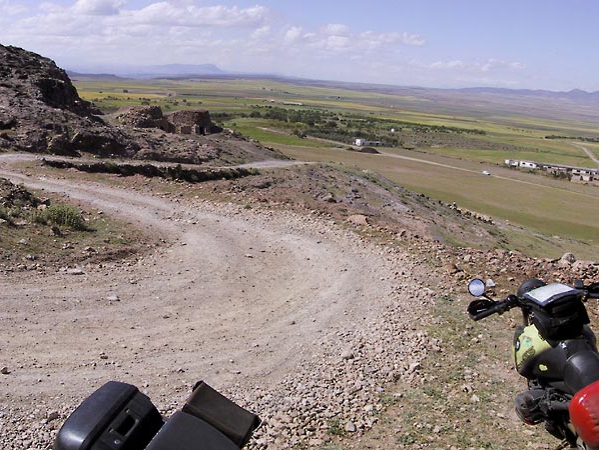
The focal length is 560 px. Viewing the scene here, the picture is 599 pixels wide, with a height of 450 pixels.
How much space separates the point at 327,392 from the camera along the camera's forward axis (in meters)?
8.64

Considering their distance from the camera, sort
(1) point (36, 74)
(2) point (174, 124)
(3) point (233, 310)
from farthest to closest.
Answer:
(2) point (174, 124)
(1) point (36, 74)
(3) point (233, 310)

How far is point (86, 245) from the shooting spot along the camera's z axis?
1382 cm

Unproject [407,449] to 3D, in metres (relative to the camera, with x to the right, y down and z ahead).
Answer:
(1.39, 2.89, 7.37)

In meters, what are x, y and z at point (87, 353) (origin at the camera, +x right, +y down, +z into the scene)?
(-3.47, 2.10, 9.01)

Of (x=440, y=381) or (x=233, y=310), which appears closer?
(x=440, y=381)

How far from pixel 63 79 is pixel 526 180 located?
64.9 meters

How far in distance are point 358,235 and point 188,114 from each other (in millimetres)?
35512

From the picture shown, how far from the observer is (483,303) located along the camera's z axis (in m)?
5.34

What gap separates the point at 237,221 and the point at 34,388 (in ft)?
36.0

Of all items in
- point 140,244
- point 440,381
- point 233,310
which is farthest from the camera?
point 140,244

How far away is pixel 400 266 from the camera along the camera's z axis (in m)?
14.3

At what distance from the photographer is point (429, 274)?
1359cm

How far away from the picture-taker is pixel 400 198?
3360 centimetres

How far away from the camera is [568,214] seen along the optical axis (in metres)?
58.1

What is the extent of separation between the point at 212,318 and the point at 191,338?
103 cm

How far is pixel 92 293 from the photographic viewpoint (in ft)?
37.2

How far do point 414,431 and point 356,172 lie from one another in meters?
32.0

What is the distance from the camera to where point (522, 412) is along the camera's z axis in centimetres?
515

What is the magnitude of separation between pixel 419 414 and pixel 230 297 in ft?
17.5

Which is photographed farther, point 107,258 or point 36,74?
point 36,74

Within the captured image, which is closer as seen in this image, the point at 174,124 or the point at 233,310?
the point at 233,310

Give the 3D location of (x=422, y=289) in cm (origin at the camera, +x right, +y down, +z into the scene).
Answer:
(272, 143, 1268)
